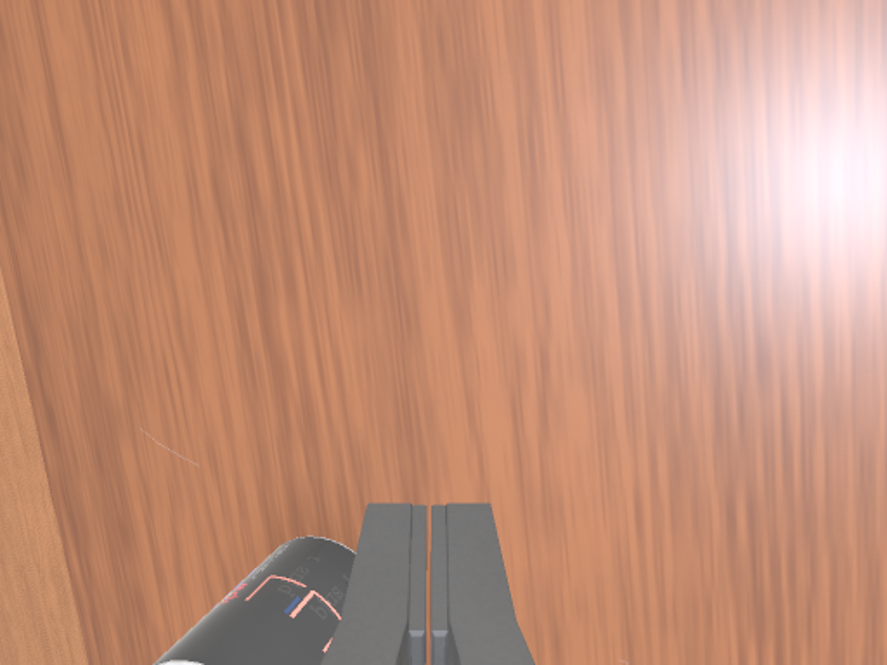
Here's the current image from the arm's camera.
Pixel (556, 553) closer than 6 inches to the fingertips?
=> No.
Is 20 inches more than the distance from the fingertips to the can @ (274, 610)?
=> Yes.
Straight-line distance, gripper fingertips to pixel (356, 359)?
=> 9.0 inches.
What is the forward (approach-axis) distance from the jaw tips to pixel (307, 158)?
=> 9.4 inches.
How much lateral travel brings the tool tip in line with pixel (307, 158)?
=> Left 2.3 inches.
